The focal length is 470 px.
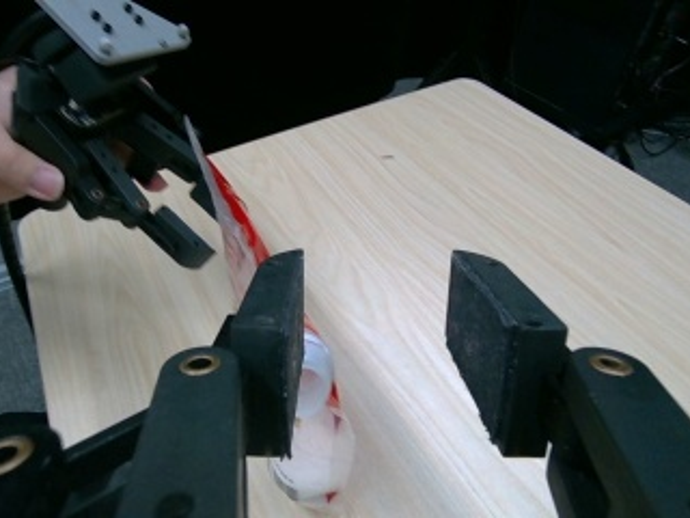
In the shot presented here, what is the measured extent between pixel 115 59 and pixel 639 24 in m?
1.54

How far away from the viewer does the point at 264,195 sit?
48.6 cm

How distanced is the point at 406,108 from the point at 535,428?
57.5 cm

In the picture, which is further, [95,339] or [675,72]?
[675,72]

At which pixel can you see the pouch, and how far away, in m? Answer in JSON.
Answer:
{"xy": [313, 413], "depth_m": 0.217}

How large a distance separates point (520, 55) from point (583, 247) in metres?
1.25

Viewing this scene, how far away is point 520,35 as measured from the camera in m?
1.43

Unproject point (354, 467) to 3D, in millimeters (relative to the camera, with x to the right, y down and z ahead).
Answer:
(6, 134, 300)

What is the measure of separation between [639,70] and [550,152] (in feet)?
4.66

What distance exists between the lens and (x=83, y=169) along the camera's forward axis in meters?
0.24

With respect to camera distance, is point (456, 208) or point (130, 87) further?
point (456, 208)

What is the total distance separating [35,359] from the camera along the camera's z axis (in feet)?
3.38

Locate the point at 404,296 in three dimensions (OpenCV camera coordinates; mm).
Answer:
(50, 32, 395)

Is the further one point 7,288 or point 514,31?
point 514,31

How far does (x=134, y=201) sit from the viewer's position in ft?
0.81

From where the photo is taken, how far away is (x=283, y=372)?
0.07 m

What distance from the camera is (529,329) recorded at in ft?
0.23

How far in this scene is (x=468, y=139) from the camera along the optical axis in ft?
1.82
